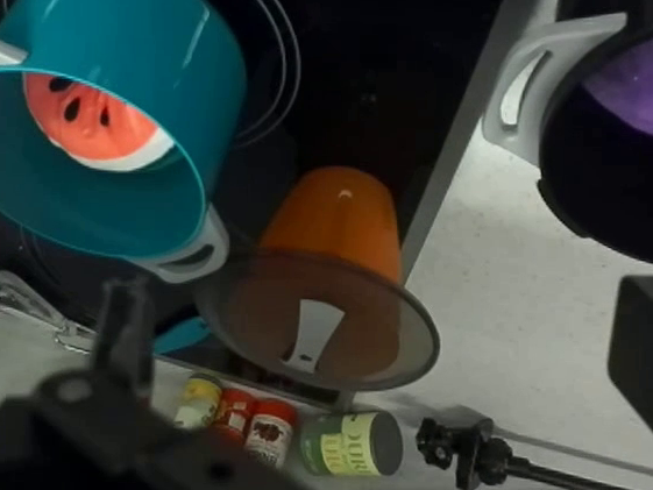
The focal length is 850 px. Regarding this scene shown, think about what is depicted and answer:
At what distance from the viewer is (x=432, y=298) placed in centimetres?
50.8

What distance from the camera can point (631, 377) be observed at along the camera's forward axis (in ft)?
0.53

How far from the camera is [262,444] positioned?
638mm

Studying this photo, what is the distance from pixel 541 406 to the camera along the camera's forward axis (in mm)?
580

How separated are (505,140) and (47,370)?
0.50m

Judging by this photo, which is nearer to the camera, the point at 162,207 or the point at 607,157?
the point at 607,157

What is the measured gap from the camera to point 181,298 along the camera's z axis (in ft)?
1.88

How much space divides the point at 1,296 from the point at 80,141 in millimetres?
262

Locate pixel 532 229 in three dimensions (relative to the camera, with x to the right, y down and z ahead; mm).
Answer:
(100, -8, 441)

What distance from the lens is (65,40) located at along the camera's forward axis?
0.30 m

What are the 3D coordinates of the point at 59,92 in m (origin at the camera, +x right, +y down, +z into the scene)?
(-0.119, -0.068, 0.368)

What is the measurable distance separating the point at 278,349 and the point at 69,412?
0.31m

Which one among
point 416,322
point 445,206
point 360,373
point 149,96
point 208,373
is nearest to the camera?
point 149,96

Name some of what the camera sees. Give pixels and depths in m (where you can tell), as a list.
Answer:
- round see-through grey lid [326, 318]
- shiny black stove [385, 8]: 0.344 m
- round orange cup [334, 217]: 0.395 m

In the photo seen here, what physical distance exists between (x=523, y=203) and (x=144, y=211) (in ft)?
0.59

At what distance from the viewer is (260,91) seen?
39.4 centimetres

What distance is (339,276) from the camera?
0.36 m

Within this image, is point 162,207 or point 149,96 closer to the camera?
point 149,96
